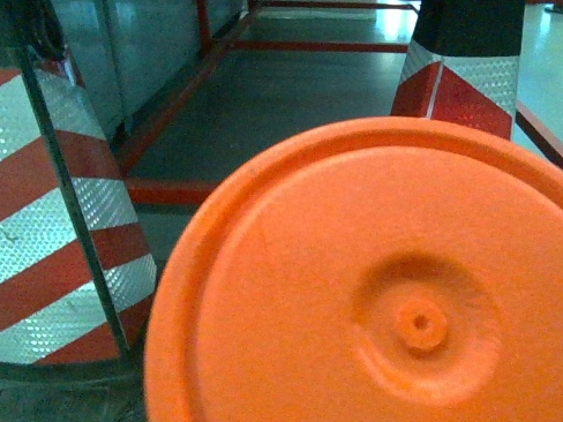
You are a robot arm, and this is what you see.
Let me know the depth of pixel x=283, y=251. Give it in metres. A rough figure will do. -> 0.08
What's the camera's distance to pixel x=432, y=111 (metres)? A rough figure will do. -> 0.53
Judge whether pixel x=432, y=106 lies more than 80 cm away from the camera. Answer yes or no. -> No
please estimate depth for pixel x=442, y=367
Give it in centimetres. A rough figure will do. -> 7
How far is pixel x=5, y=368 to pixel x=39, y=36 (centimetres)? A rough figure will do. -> 45
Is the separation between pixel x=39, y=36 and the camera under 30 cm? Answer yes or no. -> No
